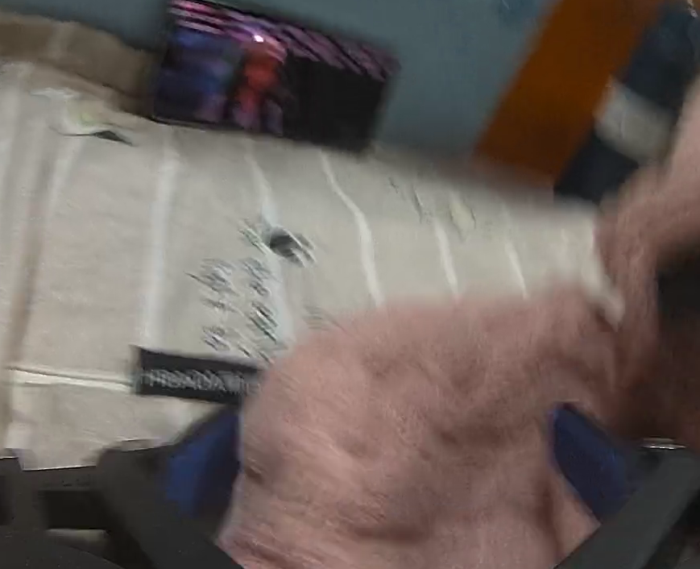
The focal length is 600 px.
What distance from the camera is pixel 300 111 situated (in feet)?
1.161

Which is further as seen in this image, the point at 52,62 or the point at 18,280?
the point at 52,62

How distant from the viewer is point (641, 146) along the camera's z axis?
0.454 metres

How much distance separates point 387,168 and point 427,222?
78 mm

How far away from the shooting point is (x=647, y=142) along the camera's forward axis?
452 millimetres

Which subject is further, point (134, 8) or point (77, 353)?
point (134, 8)

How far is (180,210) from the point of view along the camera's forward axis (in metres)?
0.244

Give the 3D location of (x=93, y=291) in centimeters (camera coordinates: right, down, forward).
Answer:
(-8.4, 0.3, 18.4)

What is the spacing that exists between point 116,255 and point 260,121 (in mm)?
165

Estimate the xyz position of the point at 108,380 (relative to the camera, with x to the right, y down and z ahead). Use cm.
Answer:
(-6.9, 2.7, 16.0)

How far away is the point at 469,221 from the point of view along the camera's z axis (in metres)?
0.395

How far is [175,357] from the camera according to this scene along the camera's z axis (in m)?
0.181

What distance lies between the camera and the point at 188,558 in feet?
0.223

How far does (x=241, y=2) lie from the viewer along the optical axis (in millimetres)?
309

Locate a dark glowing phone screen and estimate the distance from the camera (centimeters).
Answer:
[274,80], 33.5 centimeters

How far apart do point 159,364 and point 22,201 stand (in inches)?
3.21

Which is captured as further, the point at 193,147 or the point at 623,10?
the point at 623,10

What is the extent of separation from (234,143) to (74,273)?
0.165m
